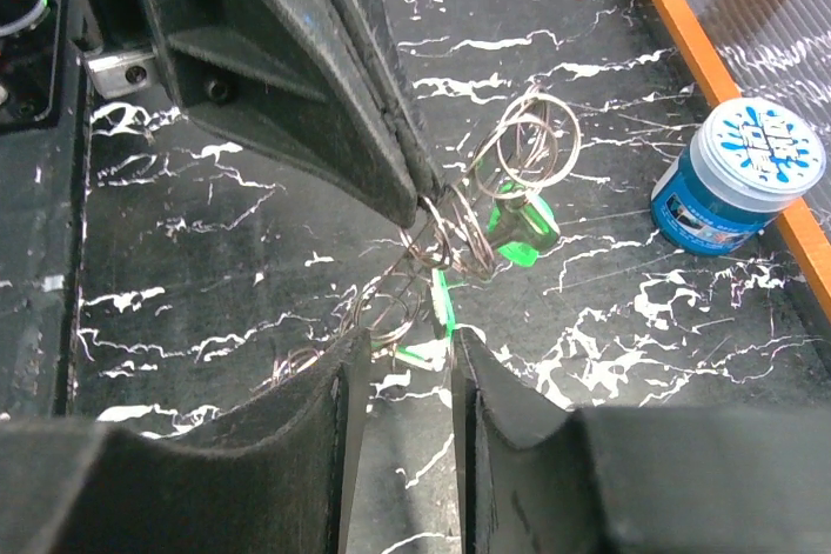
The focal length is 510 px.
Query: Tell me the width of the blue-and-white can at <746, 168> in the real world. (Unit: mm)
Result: 61 mm
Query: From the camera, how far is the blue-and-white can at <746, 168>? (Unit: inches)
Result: Maybe 10.2 in.
